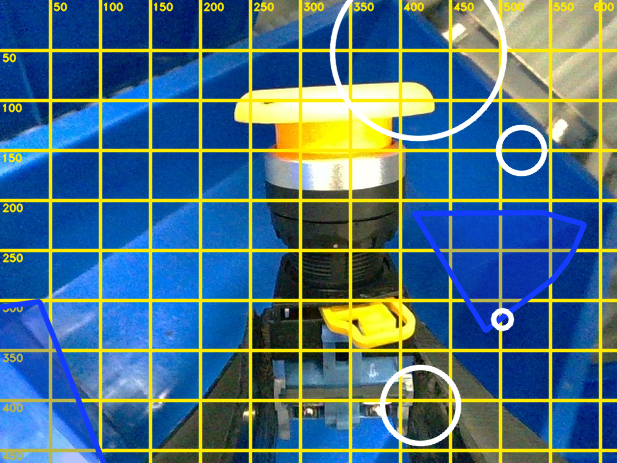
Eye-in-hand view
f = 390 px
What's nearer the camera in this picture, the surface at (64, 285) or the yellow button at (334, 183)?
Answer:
the yellow button at (334, 183)
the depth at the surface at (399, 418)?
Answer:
8.5 centimeters
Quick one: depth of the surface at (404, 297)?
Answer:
8.1 centimeters
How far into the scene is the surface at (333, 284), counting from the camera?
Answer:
8.1 centimeters
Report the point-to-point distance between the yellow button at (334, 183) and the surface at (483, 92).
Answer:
39.5 centimeters
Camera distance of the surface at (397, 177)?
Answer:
7.6 centimeters
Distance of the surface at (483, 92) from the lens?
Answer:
39.5 centimeters
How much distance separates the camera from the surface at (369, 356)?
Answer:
8.0 centimeters
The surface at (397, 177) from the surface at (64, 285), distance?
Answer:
31.5 centimeters
